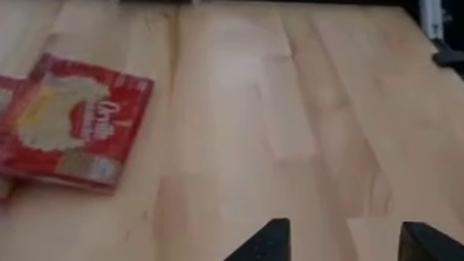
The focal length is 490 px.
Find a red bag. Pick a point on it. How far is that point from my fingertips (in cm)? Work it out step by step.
Where the fingertips would meet: at (352, 245), depth ≈ 11.0 cm
Red bag: at (62, 138), depth ≈ 38.5 cm
Forward = object depth - fingertip depth = 38.5 - 11.0 = 27.5 cm
Right of the fingertips ≈ -20.2 cm
Down from the fingertips ≈ -3.5 cm
Total distance = sqrt(forward^2 + right^2 + down^2) = sqrt(27.5^2 + (-20.2)^2 + (-3.5)^2) = 34.3 cm
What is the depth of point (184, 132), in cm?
43.4
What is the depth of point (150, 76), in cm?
50.0
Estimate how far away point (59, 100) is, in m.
0.417
